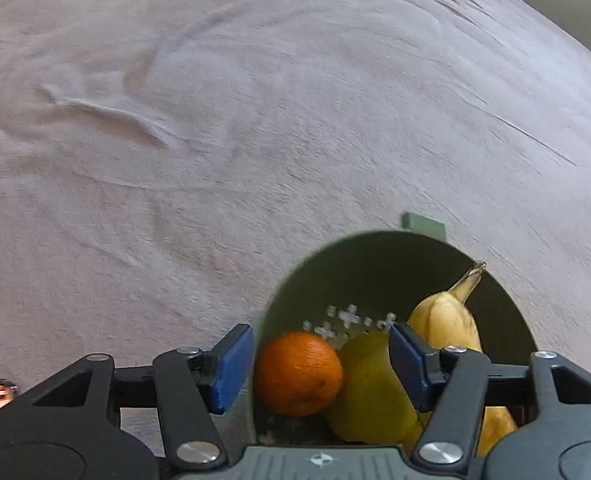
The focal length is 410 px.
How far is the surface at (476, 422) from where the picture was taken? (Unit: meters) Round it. 0.07 m, roughly.
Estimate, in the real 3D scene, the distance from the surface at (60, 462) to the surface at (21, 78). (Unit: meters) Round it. About 0.42 m, straight-line.
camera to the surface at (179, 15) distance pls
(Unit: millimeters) That's 455 mm.
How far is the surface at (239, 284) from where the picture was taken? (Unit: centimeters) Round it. I'd estimate 29 cm.
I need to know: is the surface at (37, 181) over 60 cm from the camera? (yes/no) No.
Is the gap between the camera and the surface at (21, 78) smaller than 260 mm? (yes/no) No.
